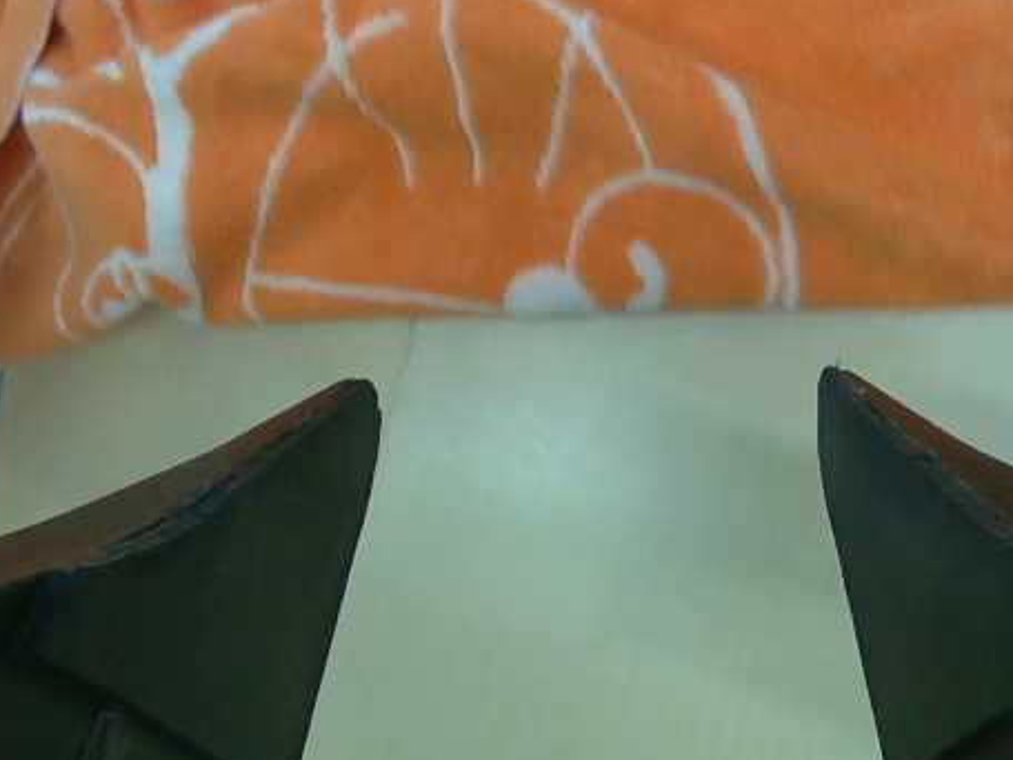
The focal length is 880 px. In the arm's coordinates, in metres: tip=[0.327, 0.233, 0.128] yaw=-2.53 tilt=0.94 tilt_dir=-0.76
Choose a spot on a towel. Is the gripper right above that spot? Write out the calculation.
Towel: at (492, 30)
Going straight down, the gripper lands at: (701, 364)
Offset right in the image ≈ -0.047 m
Offset up in the image ≈ 0.088 m
Image right, in the arm's axes = (cos(yaw), sin(yaw)) = (cos(-2.53), sin(-2.53)) = (-0.819, -0.574)
Image up, in the arm's axes = (-sin(yaw), cos(yaw)) = (0.574, -0.819)
Move = offset right × image right + offset up × image up = -0.047 × (-0.819, -0.574) + 0.088 × (0.574, -0.819) = (0.089, -0.045) m
Target = tip + move = (0.327, 0.233) + (0.089, -0.045) = (0.416, 0.188) m
Distance to move = √(0.089² + (-0.045)²) = 0.100 m
Lined up (within 0.02 m)? 0.100 ≥ 0.02, so no
